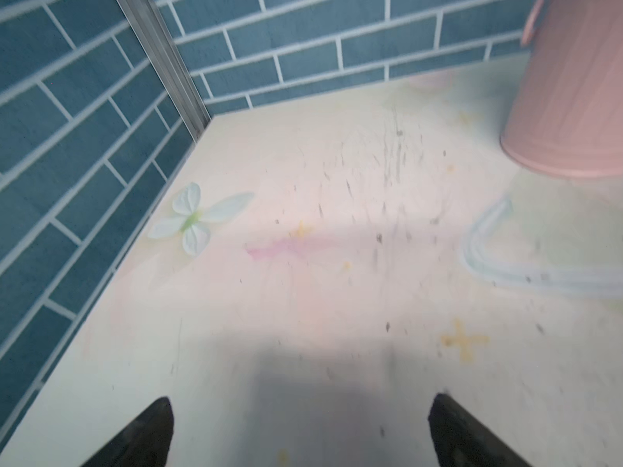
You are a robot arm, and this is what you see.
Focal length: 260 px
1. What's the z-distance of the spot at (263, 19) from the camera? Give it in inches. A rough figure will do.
15 inches
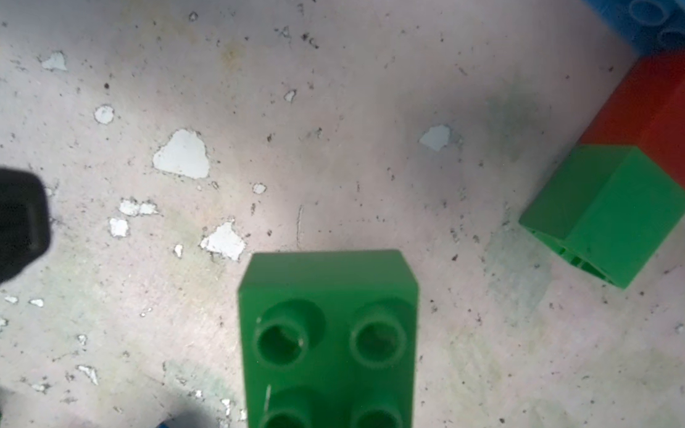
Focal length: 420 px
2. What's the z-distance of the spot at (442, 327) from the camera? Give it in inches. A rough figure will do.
7 inches
